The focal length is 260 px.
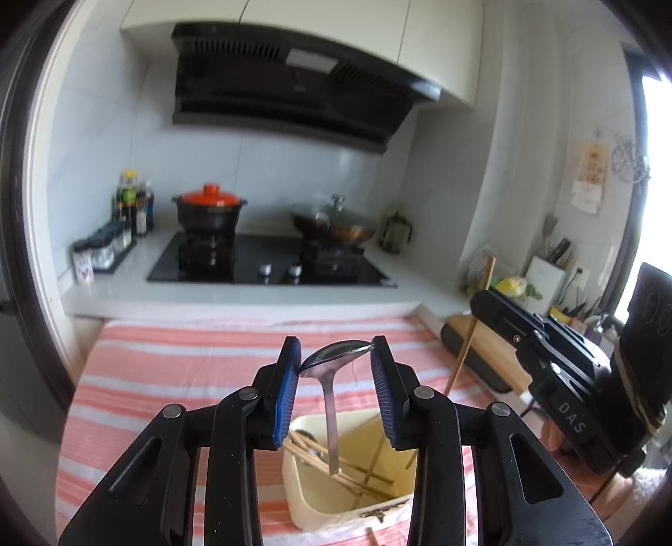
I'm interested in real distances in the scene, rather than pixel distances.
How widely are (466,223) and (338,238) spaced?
485 mm

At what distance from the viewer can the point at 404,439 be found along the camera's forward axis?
6.8cm

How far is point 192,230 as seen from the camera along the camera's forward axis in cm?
69.0

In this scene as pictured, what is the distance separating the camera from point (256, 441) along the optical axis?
0.221 ft

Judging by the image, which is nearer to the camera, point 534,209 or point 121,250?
point 121,250

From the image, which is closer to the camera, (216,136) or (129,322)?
(129,322)

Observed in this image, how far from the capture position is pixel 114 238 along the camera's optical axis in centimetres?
54.7

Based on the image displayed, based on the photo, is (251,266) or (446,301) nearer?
(251,266)

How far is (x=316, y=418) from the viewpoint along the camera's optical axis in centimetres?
26.7

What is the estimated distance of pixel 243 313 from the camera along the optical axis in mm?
567

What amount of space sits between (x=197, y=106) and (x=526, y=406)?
4.222ft

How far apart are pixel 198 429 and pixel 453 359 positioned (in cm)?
67.6

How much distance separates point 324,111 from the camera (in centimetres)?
80.7

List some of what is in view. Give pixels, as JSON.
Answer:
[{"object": "steel spoon", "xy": [333, 403]}, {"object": "cream holder", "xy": [308, 504]}]

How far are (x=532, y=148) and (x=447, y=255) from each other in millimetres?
586

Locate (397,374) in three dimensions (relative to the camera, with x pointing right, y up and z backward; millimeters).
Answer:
(24, -37, -93)

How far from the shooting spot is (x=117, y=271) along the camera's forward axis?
538 mm

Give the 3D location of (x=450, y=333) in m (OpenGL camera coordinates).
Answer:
(0.314, -0.148, -0.640)
